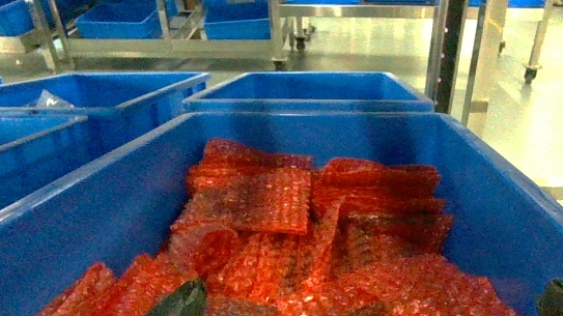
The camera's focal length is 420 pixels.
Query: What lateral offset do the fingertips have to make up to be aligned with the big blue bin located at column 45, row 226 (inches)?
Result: left 8.0 inches
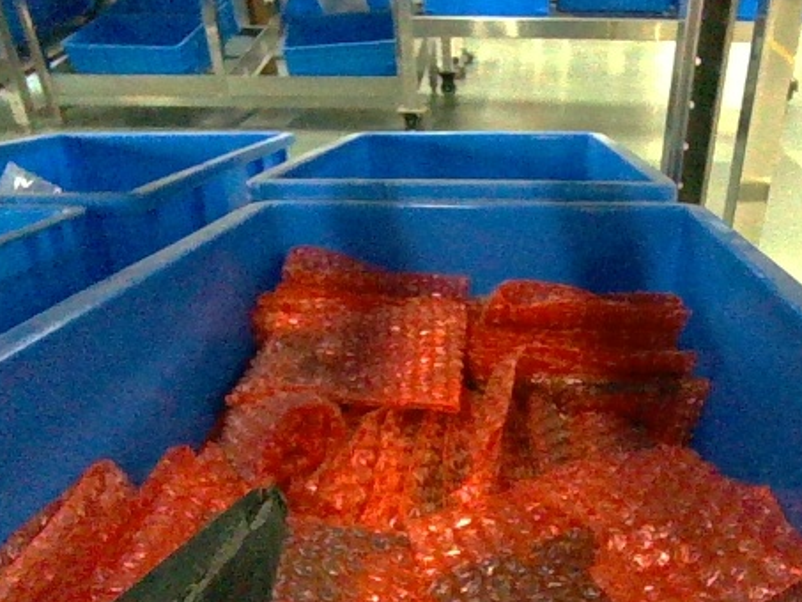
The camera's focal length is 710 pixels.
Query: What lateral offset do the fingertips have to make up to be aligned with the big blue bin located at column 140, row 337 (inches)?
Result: left 7.9 inches
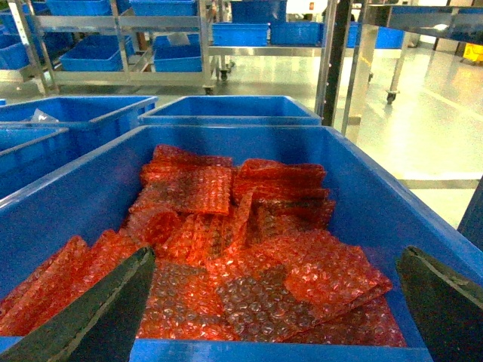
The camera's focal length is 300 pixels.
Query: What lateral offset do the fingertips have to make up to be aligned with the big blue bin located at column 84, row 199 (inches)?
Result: left 7.9 inches
